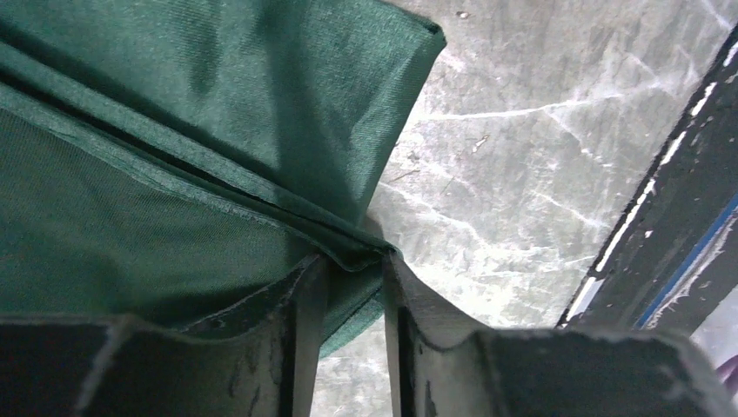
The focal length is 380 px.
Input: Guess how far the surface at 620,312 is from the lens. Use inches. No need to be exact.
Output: From the viewpoint of this photo, the surface at 620,312 is 9 in away.
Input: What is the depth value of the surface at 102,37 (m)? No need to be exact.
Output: The surface at 102,37 lies at roughly 0.10 m from the camera.
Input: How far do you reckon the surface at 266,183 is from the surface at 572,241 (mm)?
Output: The actual distance between the surface at 266,183 and the surface at 572,241 is close to 149 mm.
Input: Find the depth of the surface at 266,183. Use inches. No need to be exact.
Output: The estimated depth of the surface at 266,183 from the camera is 5 in.
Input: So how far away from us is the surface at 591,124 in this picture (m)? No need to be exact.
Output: The range from the camera to the surface at 591,124 is 0.15 m.
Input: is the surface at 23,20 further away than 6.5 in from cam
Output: No
